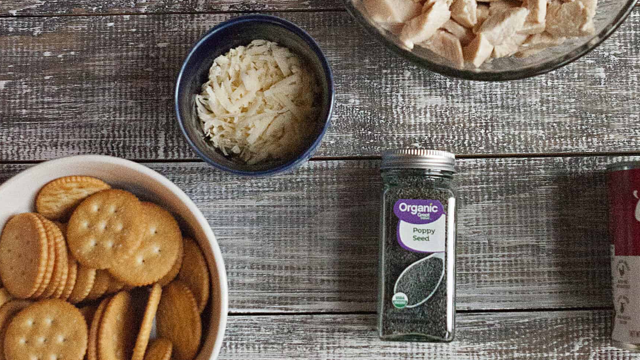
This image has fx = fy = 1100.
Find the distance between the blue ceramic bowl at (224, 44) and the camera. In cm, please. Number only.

60.7

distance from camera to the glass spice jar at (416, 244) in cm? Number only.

58.1

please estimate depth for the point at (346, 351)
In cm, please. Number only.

61.6

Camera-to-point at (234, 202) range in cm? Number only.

62.3

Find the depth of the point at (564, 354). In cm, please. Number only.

61.6

